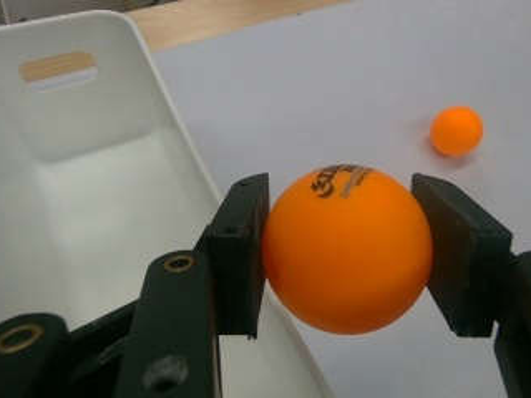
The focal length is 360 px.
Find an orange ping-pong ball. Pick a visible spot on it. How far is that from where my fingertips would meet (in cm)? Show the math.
Where the fingertips would meet: at (336, 219), depth ≈ 11.2 cm
Orange ping-pong ball: at (347, 249), depth ≈ 7.7 cm
Forward = object depth − fingertip depth = 7.7 − 11.2 = -3.5 cm
Right of the fingertips ≈ -0.1 cm
Down from the fingertips ≈ 0.4 cm
Total distance = √(forward² + right² + down²) = √((-3.5)² + (-0.1)² + 0.4²) = 3.5 cm
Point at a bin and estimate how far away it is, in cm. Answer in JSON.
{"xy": [58, 191], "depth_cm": 25.0}
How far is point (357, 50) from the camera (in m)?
0.366
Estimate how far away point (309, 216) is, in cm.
8.0
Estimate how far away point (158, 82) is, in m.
0.184
